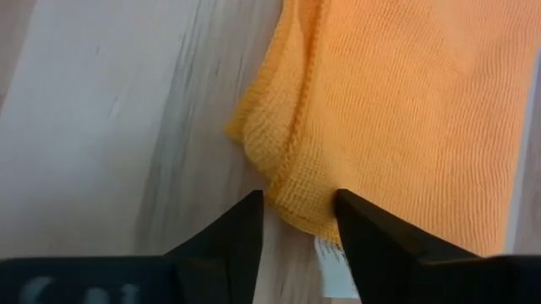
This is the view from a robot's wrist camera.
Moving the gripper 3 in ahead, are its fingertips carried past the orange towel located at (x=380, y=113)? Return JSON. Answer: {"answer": true}
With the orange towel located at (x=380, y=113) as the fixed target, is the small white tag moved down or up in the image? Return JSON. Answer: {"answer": "up"}
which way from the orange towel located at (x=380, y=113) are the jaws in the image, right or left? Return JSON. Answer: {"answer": "left"}
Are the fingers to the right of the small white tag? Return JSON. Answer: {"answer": false}
